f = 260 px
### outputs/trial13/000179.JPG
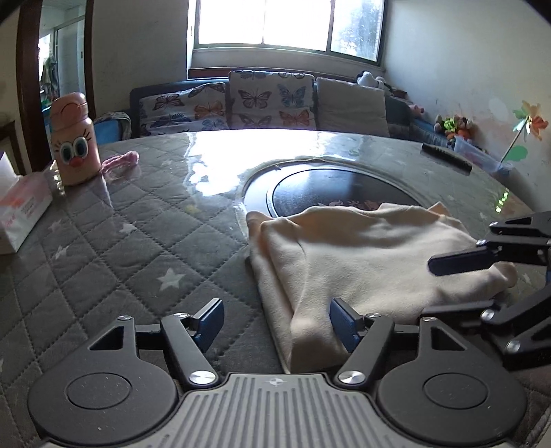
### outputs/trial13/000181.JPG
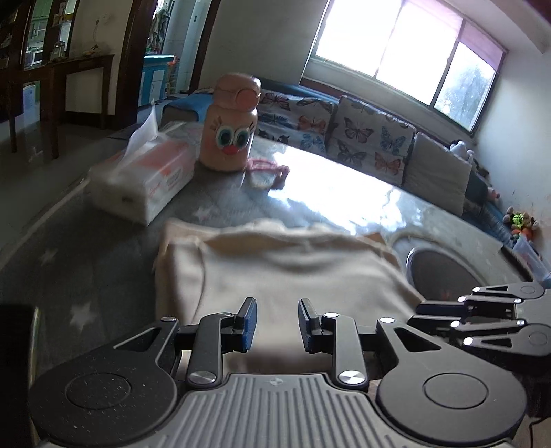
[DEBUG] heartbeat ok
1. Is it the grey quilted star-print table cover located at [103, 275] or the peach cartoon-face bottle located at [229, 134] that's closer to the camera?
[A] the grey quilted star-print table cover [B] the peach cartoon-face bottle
A
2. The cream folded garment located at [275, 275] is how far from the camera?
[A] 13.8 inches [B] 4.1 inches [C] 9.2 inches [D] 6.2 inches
C
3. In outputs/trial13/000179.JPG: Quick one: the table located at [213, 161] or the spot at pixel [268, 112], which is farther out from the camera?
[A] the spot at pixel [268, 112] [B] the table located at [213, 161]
A
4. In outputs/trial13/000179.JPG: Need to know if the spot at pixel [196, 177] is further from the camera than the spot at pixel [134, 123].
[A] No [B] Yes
A
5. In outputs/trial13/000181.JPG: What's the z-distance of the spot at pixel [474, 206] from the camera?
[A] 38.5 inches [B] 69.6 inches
B
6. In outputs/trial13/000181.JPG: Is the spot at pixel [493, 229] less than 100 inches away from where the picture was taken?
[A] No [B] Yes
B
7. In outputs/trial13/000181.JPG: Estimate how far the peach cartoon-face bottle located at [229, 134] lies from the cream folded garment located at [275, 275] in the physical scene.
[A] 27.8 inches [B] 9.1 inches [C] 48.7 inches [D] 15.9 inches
B
